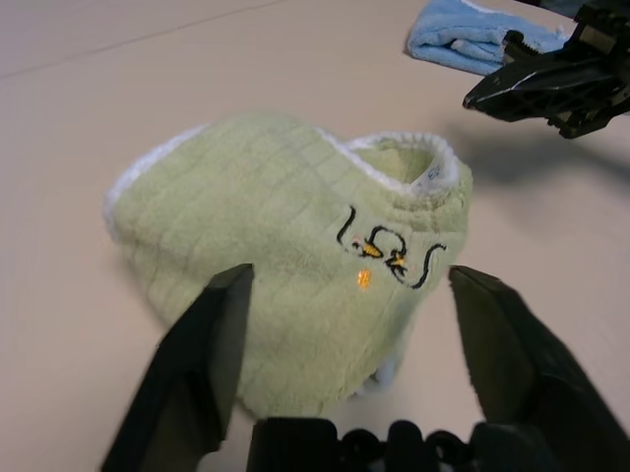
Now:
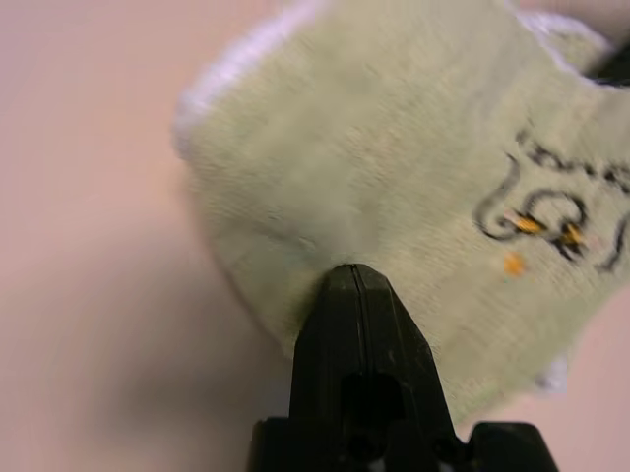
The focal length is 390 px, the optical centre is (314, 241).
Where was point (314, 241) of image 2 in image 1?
[185, 289]
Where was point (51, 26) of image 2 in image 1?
[18, 170]
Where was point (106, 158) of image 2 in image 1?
[50, 256]
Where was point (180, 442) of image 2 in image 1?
[85, 445]
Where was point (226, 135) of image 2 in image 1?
[126, 227]
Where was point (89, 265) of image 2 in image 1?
[28, 329]
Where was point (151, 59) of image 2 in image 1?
[91, 187]
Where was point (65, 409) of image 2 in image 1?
out of view
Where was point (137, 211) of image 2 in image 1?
[70, 290]
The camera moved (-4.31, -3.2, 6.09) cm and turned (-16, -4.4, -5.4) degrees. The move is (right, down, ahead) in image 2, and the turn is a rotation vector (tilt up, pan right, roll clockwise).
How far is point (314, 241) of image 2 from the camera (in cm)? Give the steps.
Same point in image 1: (185, 289)
Lens distortion: small
With the camera's turn undone = (185, 289) rotated by (16, 4.4, 5.4) degrees = (218, 169)
Parallax in x = 218 - 314 = -96 px
Pixels from centre = 218 - 314 = -96 px
Depth = (focal length * move right - pixels from centre * move ahead) / parallax = (390 * (-4.31) - (-96) * 6.09) / (-96) = (-1680.9 - (-584.64)) / (-96) = -1096.26 / (-96) = 11.4 cm
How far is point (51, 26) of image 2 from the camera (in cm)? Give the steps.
Same point in image 1: (18, 170)
Lens distortion: small
With the camera's turn undone = (18, 170) rotated by (16, 4.4, 5.4) degrees = (49, 27)
Parallax in x = 49 - 51 = -2 px, too small to triangulate
Depth by eye: about 18.8 cm
